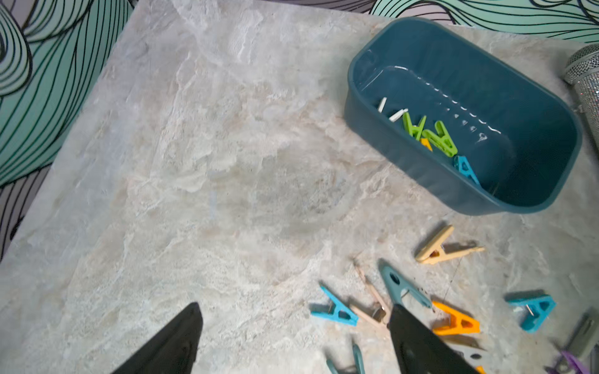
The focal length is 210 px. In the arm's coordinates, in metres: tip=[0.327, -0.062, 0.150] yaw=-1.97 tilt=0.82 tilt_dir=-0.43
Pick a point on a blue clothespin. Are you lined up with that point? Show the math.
Blue clothespin: pixel (335, 311)
Where the gripper would land, going straight down: (291, 287)
Gap right in the image ≈ 0.045 m
Gap up in the image ≈ -0.022 m
Image right, in the arm's axes = (cos(yaw), sin(yaw)) = (cos(-1.97), sin(-1.97)) = (-0.389, -0.921)
Image up, in the arm's axes = (-sin(yaw), cos(yaw)) = (0.921, -0.389)
Move = gap right · image right + gap up · image up = 0.045 · (-0.389, -0.921) + (-0.022) · (0.921, -0.389) = (-0.038, -0.033) m
Target = tip + move = (0.327, -0.062) + (-0.038, -0.033) = (0.289, -0.095) m
Distance to move = √((-0.038)² + (-0.033)²) = 0.050 m
Lined up (within 0.02 m)? 0.050 ≥ 0.02, so no
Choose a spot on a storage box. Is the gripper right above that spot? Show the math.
Storage box: pixel (388, 155)
Where the gripper would land, going straight down: (291, 287)
Gap right in the image ≈ 0.125 m
Gap up in the image ≈ 0.145 m
Image right, in the arm's axes = (cos(yaw), sin(yaw)) = (cos(-1.97), sin(-1.97)) = (-0.389, -0.921)
Image up, in the arm's axes = (-sin(yaw), cos(yaw)) = (0.921, -0.389)
Move = gap right · image right + gap up · image up = 0.125 · (-0.389, -0.921) + 0.145 · (0.921, -0.389) = (0.085, -0.172) m
Target = tip + move = (0.327, -0.062) + (0.085, -0.172) = (0.412, -0.234) m
Distance to move = √(0.085² + (-0.172)²) = 0.192 m
Lined up (within 0.02 m)? 0.192 ≥ 0.02, so no
